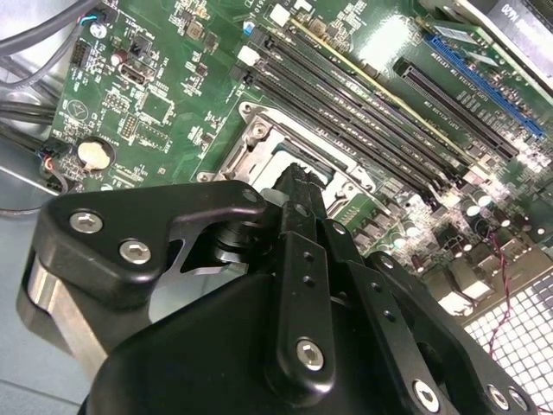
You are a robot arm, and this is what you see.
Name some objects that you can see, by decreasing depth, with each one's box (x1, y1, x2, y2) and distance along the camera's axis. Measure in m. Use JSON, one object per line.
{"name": "black cable", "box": [0, 121, 43, 154], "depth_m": 0.234}
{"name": "black cable", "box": [0, 110, 54, 125], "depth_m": 0.216}
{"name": "black cable", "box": [0, 100, 56, 117], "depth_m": 0.214}
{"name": "black cable", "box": [0, 56, 60, 104], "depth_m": 0.208}
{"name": "black cable", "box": [0, 169, 69, 218], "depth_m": 0.200}
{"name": "green motherboard", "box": [52, 0, 553, 267], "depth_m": 0.197}
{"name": "black cable", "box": [0, 23, 84, 90], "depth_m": 0.153}
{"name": "black cable", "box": [0, 0, 100, 56], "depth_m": 0.142}

